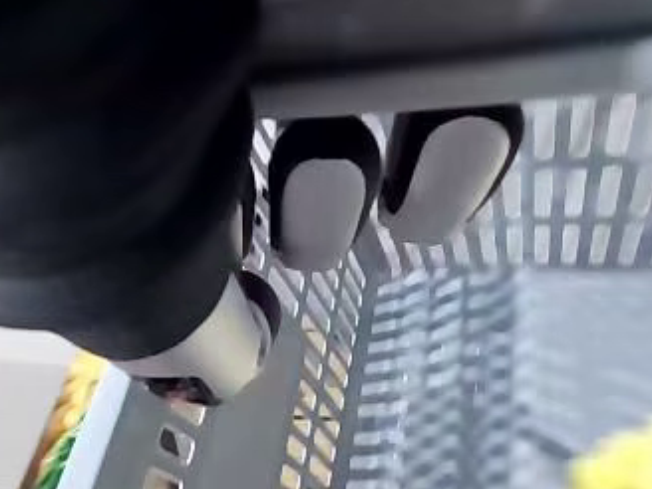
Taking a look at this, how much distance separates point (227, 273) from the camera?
84 mm

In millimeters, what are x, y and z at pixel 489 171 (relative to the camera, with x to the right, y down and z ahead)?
(26, -12, 105)

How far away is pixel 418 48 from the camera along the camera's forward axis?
2.95 inches

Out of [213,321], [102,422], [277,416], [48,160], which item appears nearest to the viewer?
[48,160]

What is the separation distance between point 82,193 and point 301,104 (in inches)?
1.31

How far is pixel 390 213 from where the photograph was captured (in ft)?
0.37

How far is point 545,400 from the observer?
1.049 feet

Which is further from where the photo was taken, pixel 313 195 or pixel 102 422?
pixel 102 422

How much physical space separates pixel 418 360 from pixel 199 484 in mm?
175

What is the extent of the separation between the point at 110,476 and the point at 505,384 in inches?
8.84

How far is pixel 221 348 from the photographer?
3.81 inches

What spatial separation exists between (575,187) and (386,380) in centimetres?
13.2

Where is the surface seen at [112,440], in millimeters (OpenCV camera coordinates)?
(-59, 55, 158)

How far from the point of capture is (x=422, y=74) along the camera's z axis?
0.251 ft

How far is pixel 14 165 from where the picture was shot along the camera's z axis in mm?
51

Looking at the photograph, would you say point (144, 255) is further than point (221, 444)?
No

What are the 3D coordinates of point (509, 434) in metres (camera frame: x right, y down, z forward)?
(0.086, 0.091, 0.310)

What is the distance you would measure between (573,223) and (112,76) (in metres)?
0.31

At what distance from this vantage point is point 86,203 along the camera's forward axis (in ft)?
0.19

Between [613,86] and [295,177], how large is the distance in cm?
4.5

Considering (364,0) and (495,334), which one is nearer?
(364,0)

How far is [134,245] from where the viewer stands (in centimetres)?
6.6

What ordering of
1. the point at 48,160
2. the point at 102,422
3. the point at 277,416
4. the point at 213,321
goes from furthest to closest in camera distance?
1. the point at 277,416
2. the point at 102,422
3. the point at 213,321
4. the point at 48,160
